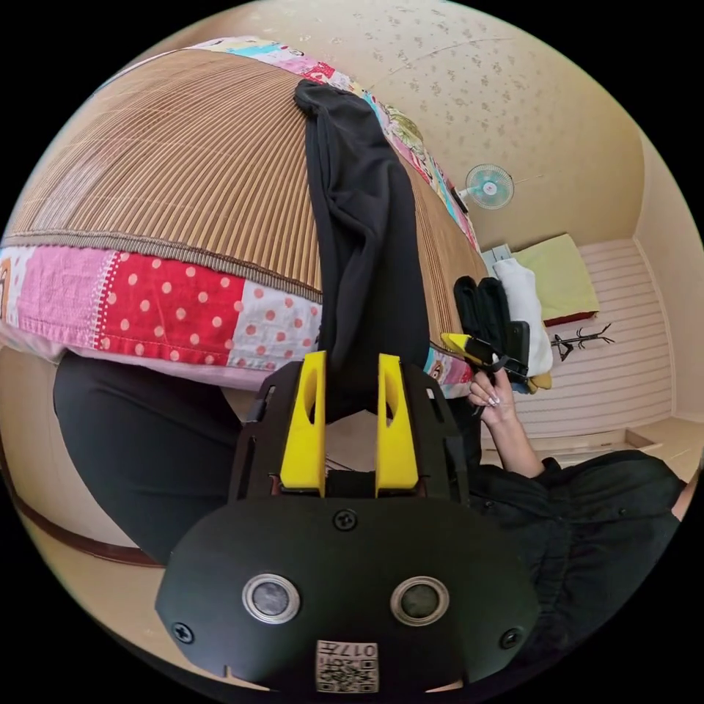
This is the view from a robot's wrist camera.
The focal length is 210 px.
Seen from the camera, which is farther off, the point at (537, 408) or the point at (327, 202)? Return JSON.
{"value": "point at (537, 408)"}
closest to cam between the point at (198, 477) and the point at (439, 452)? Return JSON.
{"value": "point at (439, 452)"}
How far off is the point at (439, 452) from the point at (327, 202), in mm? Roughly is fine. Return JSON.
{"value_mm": 308}
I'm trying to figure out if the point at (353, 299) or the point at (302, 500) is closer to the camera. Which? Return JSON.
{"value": "point at (302, 500)"}
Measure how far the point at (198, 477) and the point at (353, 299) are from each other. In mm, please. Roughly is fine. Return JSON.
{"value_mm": 237}
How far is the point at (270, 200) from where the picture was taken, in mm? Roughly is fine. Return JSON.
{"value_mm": 184}
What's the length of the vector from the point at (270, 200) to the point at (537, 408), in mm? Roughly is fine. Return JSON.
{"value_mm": 2965}
